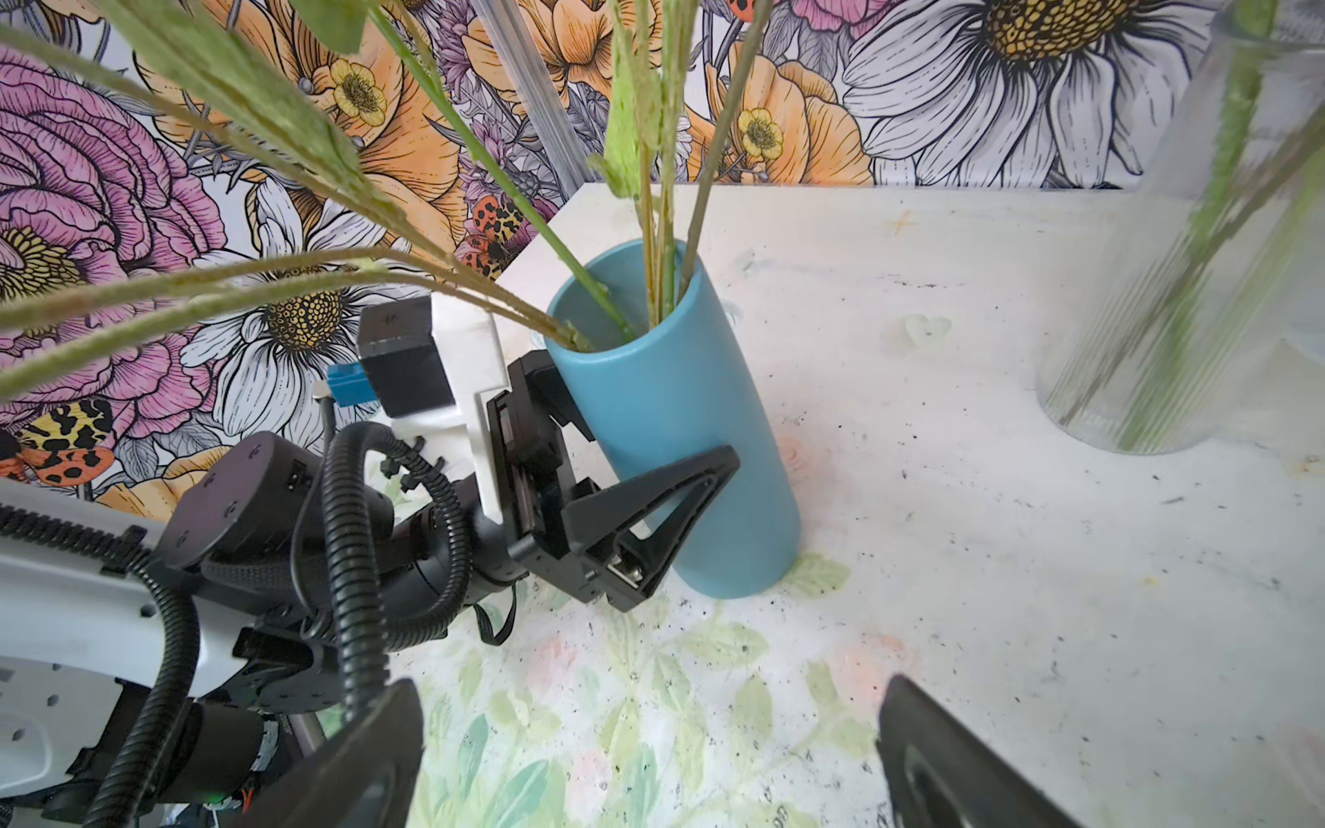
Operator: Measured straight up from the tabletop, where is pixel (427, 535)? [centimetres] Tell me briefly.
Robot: It's 16.8 cm up.
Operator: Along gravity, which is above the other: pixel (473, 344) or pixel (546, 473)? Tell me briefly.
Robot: It's pixel (473, 344).
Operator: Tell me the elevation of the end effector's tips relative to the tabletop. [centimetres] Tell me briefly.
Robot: The drop is 22.6 cm.
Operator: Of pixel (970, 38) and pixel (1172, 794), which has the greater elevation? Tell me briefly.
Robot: It's pixel (970, 38).
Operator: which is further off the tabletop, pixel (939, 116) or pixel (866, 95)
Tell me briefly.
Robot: It's pixel (866, 95).
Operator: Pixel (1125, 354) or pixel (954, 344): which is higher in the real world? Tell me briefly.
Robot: It's pixel (1125, 354).
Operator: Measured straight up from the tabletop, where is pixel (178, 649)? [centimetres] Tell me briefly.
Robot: It's 21.2 cm up.
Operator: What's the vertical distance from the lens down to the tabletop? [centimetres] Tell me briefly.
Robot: It's 32.4 cm up.
